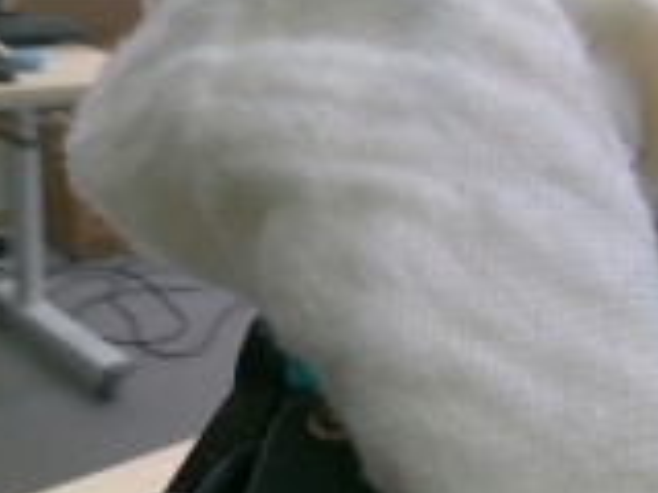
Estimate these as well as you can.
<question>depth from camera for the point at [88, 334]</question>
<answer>191.3 centimeters</answer>
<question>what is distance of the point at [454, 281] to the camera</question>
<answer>6.6 centimeters</answer>
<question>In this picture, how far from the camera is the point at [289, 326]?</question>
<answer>7.1 centimeters</answer>
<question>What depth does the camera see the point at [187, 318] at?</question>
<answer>219.0 centimeters</answer>
